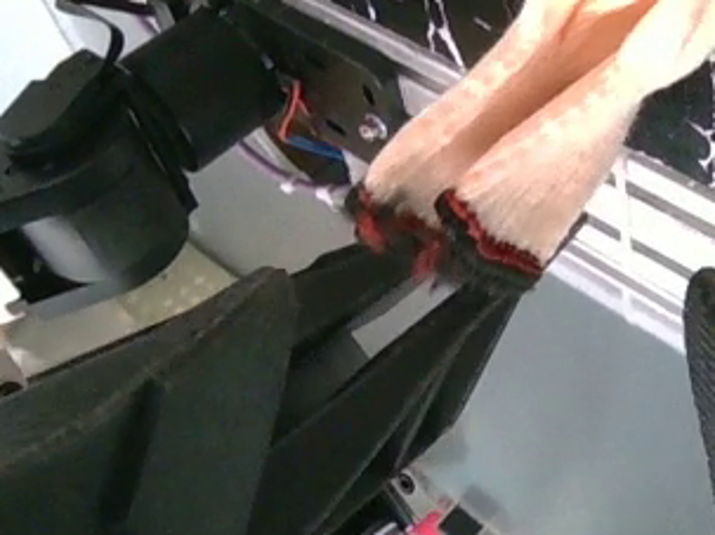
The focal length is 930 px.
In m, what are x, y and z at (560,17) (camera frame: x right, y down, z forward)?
(0.036, -0.045, 0.159)

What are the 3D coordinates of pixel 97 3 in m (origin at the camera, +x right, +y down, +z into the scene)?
(-0.132, -0.136, 0.486)

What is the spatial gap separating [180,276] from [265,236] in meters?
0.164

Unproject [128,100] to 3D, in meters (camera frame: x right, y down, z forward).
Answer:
(-0.096, -0.072, 0.407)

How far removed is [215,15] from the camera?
43.7cm

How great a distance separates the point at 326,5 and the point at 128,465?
32.8cm

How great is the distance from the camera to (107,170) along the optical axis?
385 mm

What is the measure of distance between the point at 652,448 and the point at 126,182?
0.265 meters

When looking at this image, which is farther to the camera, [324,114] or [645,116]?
[324,114]

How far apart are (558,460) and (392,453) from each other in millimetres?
336

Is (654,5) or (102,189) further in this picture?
(102,189)

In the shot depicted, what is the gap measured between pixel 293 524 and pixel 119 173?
0.231 m

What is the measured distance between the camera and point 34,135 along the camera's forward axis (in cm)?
37.4

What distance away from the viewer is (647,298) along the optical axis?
347 mm

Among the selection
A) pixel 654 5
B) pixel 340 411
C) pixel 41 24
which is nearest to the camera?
pixel 654 5

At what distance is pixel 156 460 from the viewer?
9.7 centimetres

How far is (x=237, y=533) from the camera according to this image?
126 mm

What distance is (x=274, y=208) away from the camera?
62.8 centimetres

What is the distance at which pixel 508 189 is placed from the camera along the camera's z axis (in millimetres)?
170

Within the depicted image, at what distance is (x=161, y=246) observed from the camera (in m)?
0.416

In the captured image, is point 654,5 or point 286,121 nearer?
point 654,5

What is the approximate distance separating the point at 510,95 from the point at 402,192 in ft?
0.091

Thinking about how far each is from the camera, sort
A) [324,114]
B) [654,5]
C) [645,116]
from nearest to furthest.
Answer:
[654,5] < [645,116] < [324,114]
